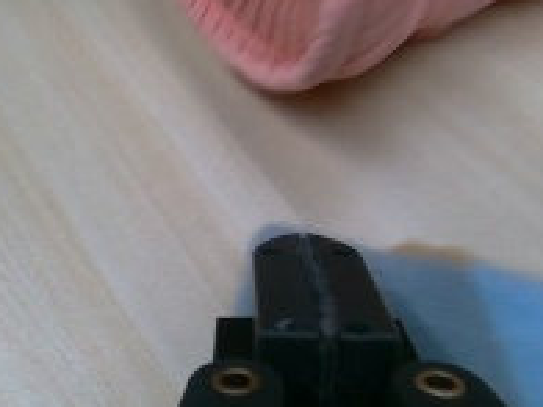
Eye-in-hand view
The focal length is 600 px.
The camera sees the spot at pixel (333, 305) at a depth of 8 cm.
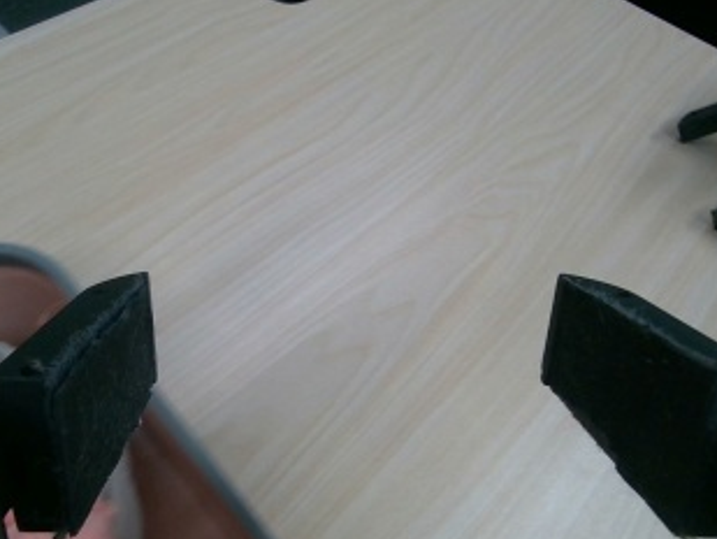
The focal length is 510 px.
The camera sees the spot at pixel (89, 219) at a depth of 29 cm.
